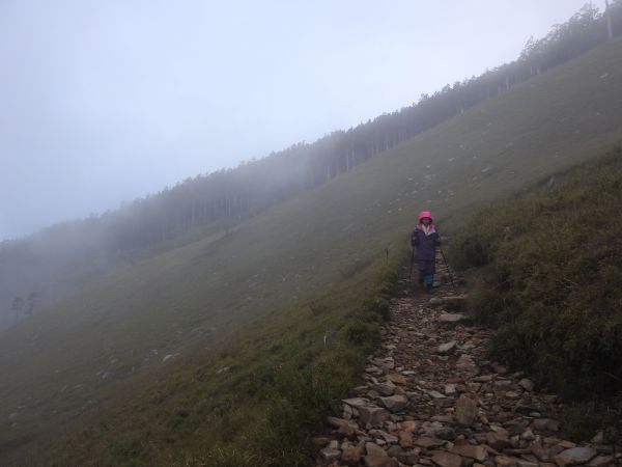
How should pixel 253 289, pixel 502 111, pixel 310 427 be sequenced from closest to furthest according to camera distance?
pixel 310 427
pixel 253 289
pixel 502 111

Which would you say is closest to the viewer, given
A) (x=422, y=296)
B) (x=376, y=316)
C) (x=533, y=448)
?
(x=533, y=448)

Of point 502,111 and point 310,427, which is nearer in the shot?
point 310,427

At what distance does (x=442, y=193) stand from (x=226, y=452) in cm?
3827

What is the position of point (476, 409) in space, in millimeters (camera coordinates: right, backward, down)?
(2545, -5738, 2705)

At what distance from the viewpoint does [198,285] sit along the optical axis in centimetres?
4597

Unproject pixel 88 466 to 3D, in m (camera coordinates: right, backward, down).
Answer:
(-7.13, -11.95, 7.46)

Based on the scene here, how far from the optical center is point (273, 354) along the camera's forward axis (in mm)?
11883

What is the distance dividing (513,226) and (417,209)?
26.7m

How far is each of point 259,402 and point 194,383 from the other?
6.92 m

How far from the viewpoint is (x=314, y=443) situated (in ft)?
17.6

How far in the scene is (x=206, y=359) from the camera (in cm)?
1698

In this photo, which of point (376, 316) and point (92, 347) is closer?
point (376, 316)

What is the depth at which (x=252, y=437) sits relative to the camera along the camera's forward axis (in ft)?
18.7

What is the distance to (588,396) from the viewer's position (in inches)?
211

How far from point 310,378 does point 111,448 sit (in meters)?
9.77

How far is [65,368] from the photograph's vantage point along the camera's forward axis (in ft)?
112

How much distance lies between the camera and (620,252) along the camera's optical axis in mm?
6977

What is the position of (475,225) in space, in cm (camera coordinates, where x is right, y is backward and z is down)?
(668, -1516, -32)

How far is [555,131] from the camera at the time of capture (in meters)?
41.4

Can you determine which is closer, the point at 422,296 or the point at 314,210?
the point at 422,296

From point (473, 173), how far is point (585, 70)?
3805 centimetres

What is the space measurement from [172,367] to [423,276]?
14486 millimetres
